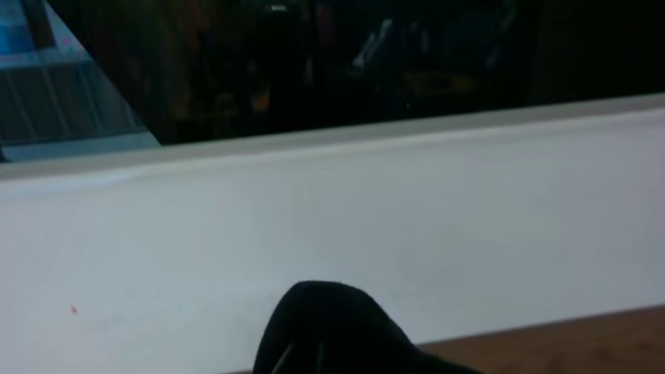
[INFO] point <522, 218> distance from viewpoint: 58.8 cm
[INFO] deeper of point <664, 89> and point <83, 4>: point <664, 89>
[INFO] point <252, 262> camera depth: 54.5 cm
[INFO] point <642, 103> depth value: 57.9 cm
[INFO] depth at point <524, 249>: 60.9 cm
[INFO] estimated depth of point <180, 253>: 52.3 cm
[INFO] point <180, 253> ↔ point <522, 218> distance: 51.1 cm
